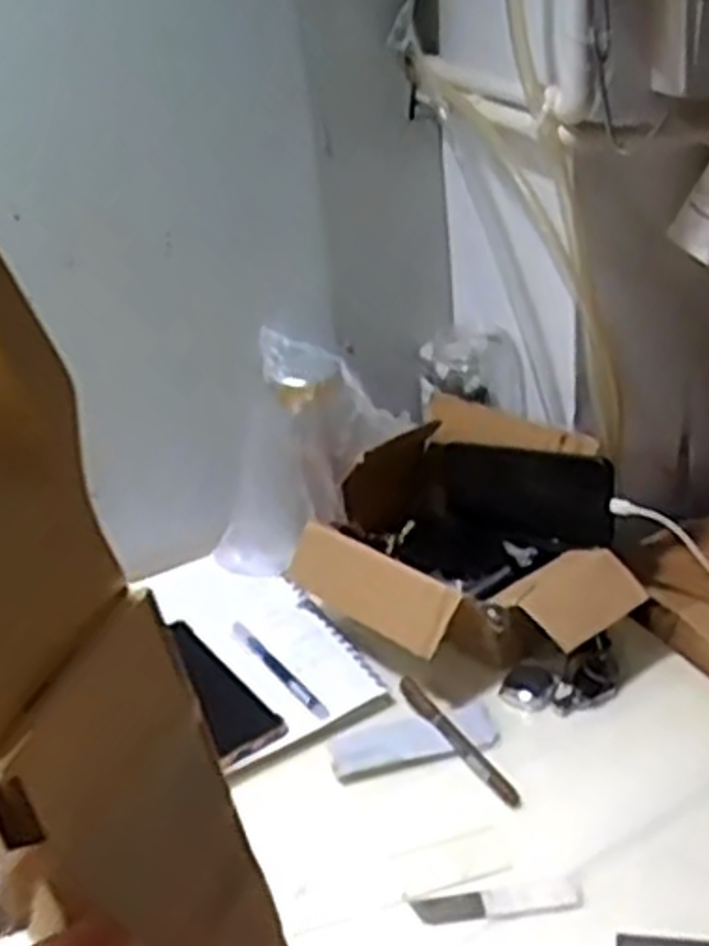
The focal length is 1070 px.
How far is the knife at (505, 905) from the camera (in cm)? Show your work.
Opposite edges: (414, 915), (582, 893)
True span across the line of sight: about 10.2 cm
Apparent span = sqrt((582 - 414)^2 + (915 - 893)^2) = 169 px
Depth = focal length * true span / apparent span = 1070 * 10.2 / 169 = 64.6 cm
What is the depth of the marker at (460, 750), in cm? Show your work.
Opposite edges: (400, 680), (521, 807)
True span across the line of sight: about 12.5 cm
Apparent span = sqrt((521 - 400)^2 + (807 - 680)^2) = 175 px
Depth = focal length * true span / apparent span = 1070 * 12.5 / 175 = 76.4 cm
